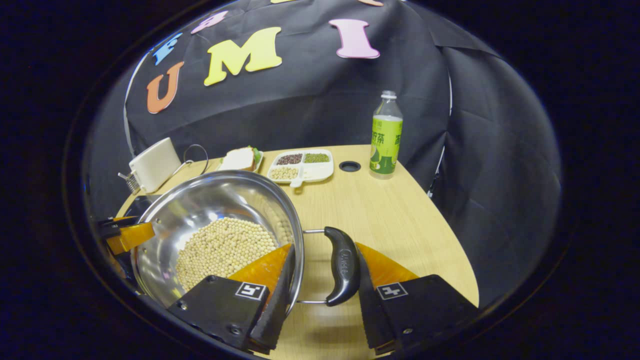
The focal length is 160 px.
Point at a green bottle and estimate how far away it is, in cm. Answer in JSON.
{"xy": [387, 115], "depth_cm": 25.8}
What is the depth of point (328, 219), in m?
0.26
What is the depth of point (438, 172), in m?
0.69
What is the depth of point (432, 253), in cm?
17.1
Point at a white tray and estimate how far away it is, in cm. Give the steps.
Position in the image: (314, 171)
Endpoints: (268, 171), (333, 165)
Apparent span = sqrt((333 - 268)^2 + (171 - 165)^2) = 65 px
Physical span: about 16.3 cm
Depth = focal length * physical span / apparent span = 160 * 16.3 / 65 = 40.1 cm
